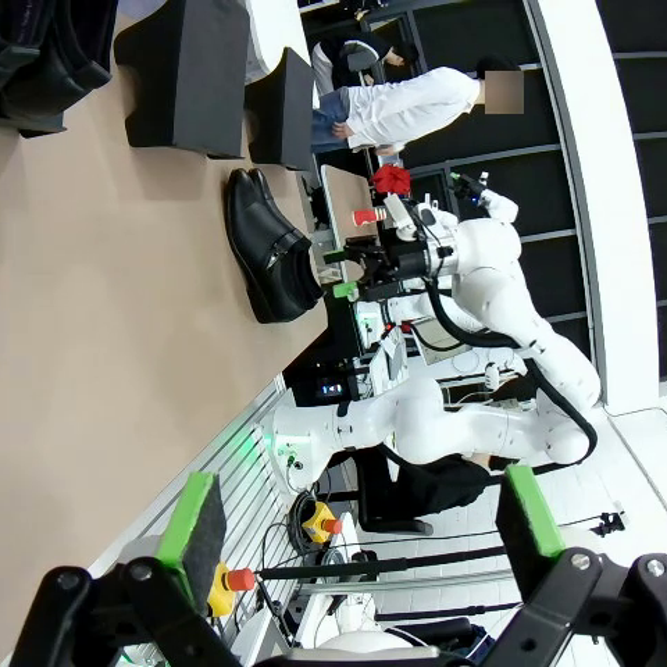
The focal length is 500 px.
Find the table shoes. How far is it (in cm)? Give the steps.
Pixel: (270, 249)
Edges: (244, 169), (296, 317)
Apparent span = √((296 - 244)² + (317 - 169)²) = 157 px
Physical span ≈ 26.7 cm
Distance = focal length × physical span / apparent span = 500 × 26.7 / 157 = 85.0 cm
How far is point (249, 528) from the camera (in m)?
0.95
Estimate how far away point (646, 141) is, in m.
3.36
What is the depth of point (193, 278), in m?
0.66
